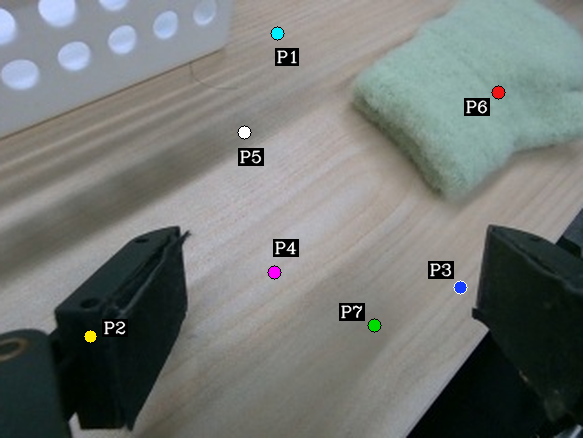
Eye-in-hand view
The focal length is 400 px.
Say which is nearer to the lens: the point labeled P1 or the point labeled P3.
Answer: point labeled P3
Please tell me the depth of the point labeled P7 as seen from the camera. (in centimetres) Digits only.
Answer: 11.9
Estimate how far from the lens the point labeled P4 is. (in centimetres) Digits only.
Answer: 12.0
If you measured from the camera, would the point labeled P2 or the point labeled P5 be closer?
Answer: point labeled P2
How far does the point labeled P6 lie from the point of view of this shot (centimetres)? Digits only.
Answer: 14.8
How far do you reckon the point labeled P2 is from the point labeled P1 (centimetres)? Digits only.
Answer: 14.8
